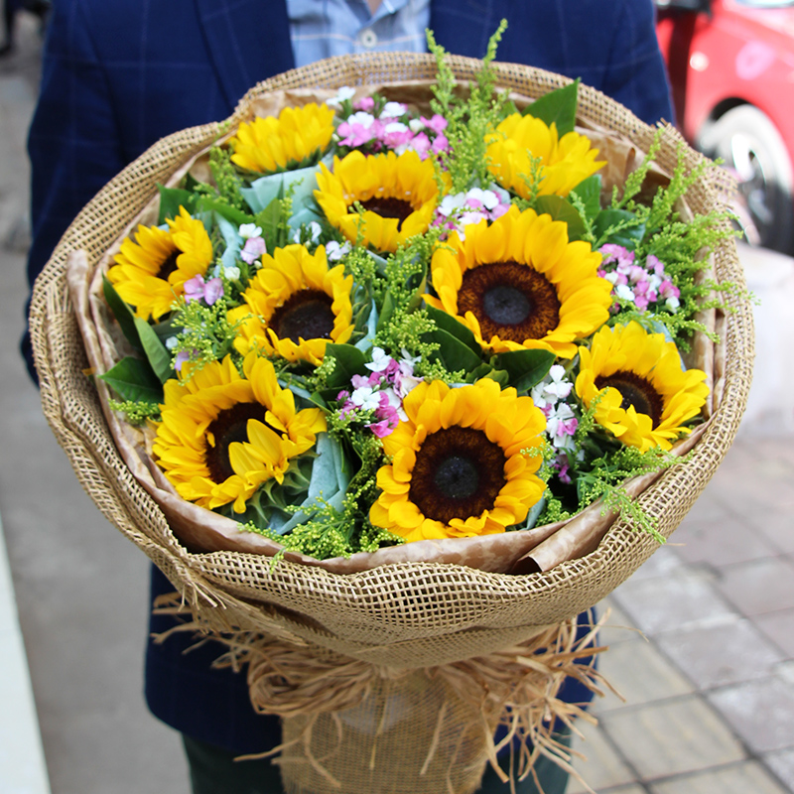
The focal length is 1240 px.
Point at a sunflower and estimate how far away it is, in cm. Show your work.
Location: (520, 284)
Edge pixels: (431, 262), (609, 304)
Span in the image = √((609 - 431)² + (304 - 262)²) = 183 px
Actual span ≈ 11.3 cm
Depth = focal length × actual span / span in the image = 1240 × 11.3 / 183 = 76.6 cm
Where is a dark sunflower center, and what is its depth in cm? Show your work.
Location: (509, 301)
Edge pixels: (461, 285), (559, 318)
Span in the image = √((559 - 461)² + (318 - 285)²) = 103 px
Actual span ≈ 6.4 cm
Depth = focal length × actual span / span in the image = 1240 × 6.4 / 103 = 77.0 cm
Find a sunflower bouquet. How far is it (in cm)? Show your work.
Location: (408, 324)
Edge pixels: (130, 338), (706, 304)
Span in the image = √((706 - 130)² + (338 - 304)²) = 577 px
Actual span ≈ 35.3 cm
Depth = focal length × actual span / span in the image = 1240 × 35.3 / 577 = 75.9 cm
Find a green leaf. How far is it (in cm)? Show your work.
Location: (122, 314)
Edge pixels: (102, 276), (141, 351)
Span in the image = √((141 - 102)² + (351 - 276)²) = 85 px
Actual span ≈ 5.5 cm
Depth = focal length × actual span / span in the image = 1240 × 5.5 / 85 = 80.2 cm
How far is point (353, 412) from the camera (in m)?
0.72
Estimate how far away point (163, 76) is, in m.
1.02
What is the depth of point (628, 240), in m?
0.80
